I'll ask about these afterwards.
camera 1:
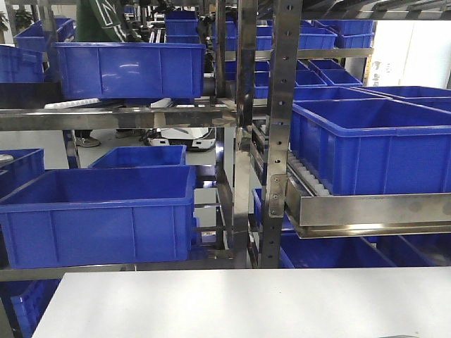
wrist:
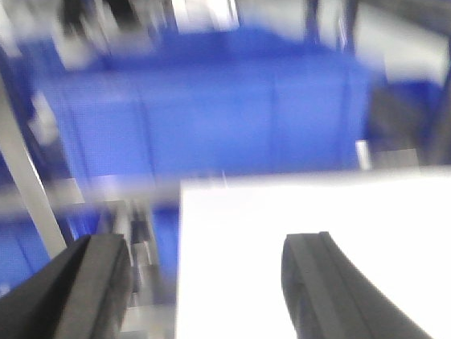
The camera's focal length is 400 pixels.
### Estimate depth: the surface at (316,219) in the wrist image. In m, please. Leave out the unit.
0.468

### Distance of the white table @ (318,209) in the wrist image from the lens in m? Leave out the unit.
0.478

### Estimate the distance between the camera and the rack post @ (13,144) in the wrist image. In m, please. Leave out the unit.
0.544

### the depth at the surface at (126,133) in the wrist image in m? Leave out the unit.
0.555

